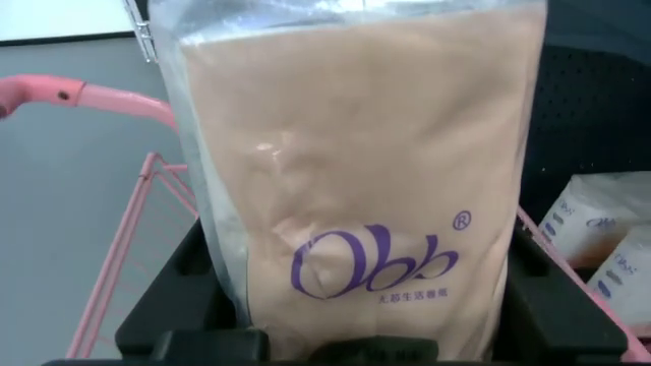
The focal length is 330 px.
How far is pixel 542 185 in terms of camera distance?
61.4 cm

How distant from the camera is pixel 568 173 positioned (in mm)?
628

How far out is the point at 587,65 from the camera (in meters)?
0.498

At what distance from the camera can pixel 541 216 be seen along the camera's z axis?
1.922 feet
